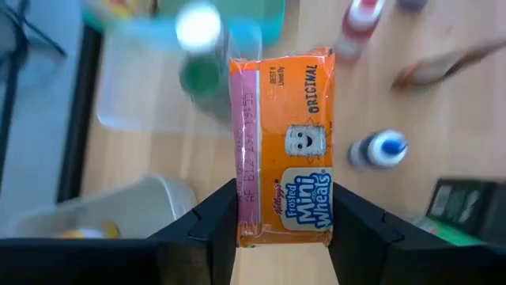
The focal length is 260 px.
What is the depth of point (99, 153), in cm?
36.4
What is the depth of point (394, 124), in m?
0.311
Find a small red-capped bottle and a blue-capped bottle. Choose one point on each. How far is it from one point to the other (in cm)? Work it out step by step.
Small red-capped bottle: pixel (360, 19), depth ≈ 23.9 cm
Blue-capped bottle: pixel (376, 153), depth ≈ 22.1 cm
Gap across the image ≈ 12.5 cm
Depth gap = 23.9 - 22.1 = 1.8 cm
Distance = sqrt(gap across the image^2 + depth gap^2) = sqrt(12.5^2 + 1.8^2) = 12.6 cm
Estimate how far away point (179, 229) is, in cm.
6.3
